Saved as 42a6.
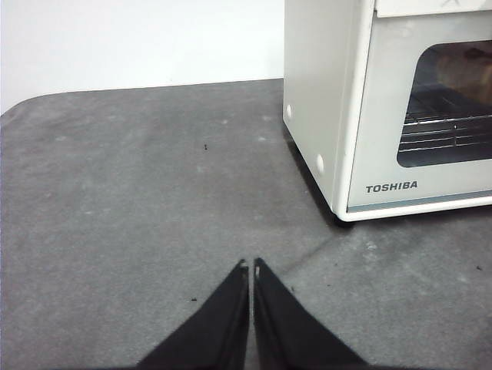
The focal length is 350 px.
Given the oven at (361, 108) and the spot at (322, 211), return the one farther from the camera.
spot at (322, 211)
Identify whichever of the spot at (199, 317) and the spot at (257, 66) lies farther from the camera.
spot at (257, 66)
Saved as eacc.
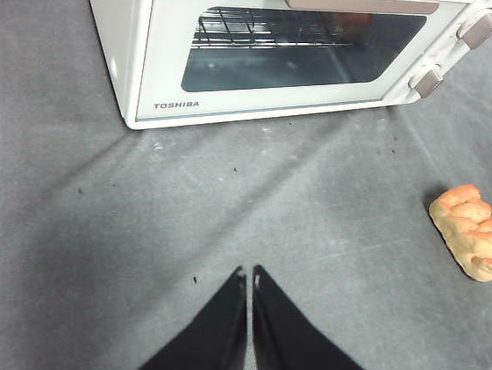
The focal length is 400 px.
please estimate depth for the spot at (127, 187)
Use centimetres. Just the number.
35.6
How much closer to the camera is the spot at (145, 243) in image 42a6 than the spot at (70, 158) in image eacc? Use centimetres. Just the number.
4.7
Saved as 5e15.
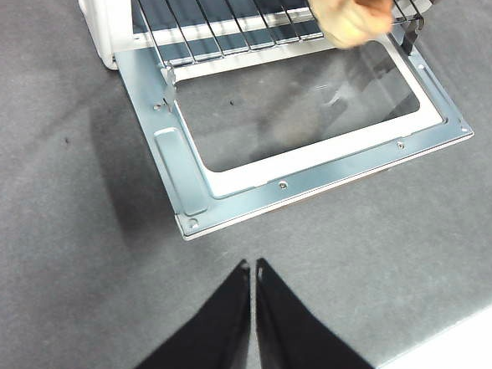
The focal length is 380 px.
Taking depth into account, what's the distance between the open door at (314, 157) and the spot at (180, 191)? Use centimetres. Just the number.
11.5
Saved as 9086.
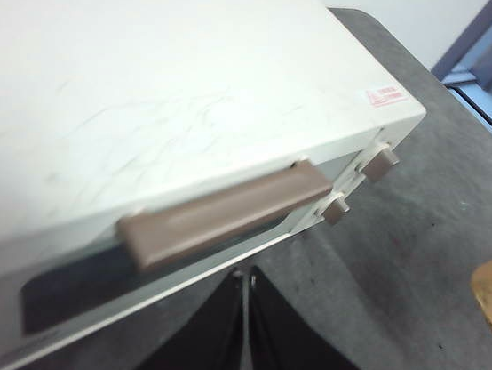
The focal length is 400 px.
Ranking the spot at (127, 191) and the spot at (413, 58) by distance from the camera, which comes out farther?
spot at (413, 58)
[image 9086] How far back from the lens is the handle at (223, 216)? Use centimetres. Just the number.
21.4
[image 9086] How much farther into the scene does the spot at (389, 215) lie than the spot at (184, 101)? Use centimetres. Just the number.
33.7
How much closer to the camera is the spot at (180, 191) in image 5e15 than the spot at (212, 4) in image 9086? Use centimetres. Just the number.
5.0
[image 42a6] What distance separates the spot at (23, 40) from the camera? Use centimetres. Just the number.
60.7
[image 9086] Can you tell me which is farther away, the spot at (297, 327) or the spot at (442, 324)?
spot at (442, 324)
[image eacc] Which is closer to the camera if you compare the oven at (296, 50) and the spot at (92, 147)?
spot at (92, 147)
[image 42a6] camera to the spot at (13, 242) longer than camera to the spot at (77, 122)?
no
